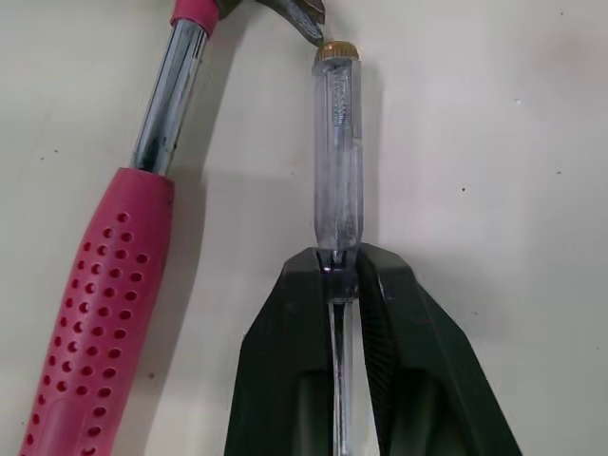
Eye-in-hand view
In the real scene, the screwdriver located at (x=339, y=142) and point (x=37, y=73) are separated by 3.5 in, point to point.
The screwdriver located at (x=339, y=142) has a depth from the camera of 3.6 in.
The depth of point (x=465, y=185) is 4.0 in.
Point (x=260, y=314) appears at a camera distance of 2.8 in.
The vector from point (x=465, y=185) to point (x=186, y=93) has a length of 3.1 in.
